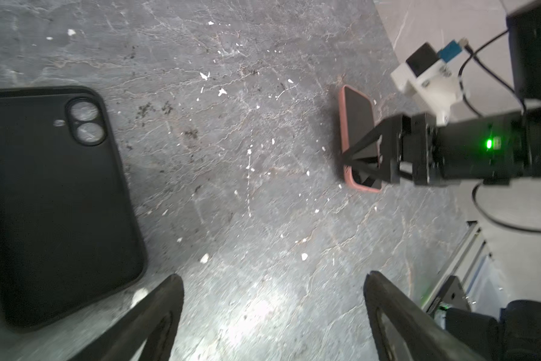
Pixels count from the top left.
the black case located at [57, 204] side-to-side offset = Left 0.155 m
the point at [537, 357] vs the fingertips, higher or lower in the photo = Lower
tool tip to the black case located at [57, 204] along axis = 0.061 m
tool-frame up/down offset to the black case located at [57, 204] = Up 0.003 m
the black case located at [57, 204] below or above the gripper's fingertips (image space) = Above
